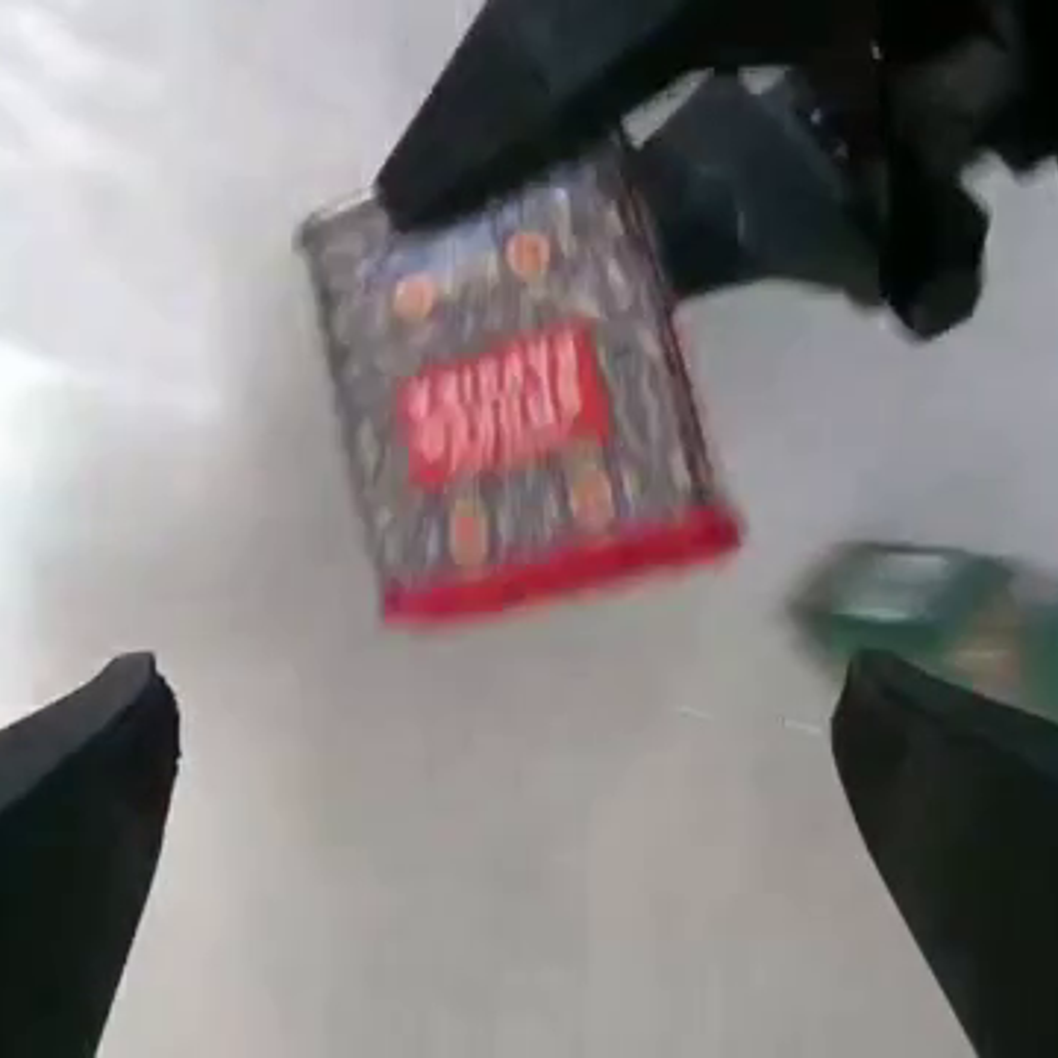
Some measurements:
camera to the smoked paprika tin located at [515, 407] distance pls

15.9 centimeters from the camera.

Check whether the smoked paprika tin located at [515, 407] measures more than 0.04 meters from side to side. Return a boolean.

true

